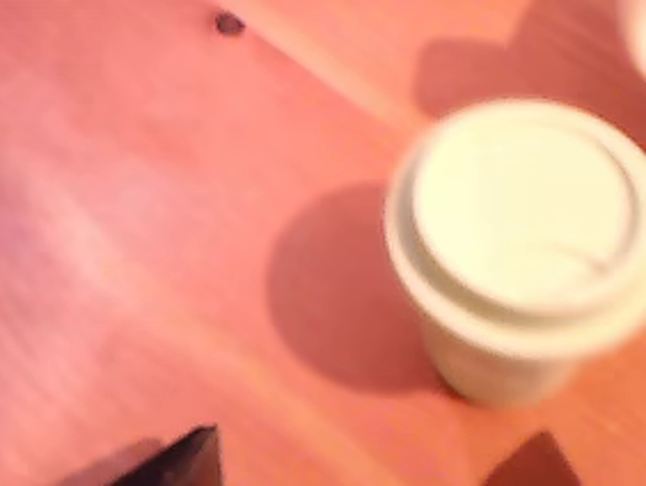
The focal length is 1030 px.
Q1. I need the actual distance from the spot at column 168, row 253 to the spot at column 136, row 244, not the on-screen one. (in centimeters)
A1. Approximately 0.6 centimeters.

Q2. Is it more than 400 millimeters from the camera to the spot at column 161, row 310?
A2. nope

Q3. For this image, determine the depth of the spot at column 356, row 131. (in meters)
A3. I'd say 0.182 meters.

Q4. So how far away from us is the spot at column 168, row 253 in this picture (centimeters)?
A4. The camera is 17.2 centimeters from the spot at column 168, row 253.

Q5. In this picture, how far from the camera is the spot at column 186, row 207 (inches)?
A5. That's 6.9 inches.

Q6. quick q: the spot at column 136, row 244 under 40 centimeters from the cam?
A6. yep

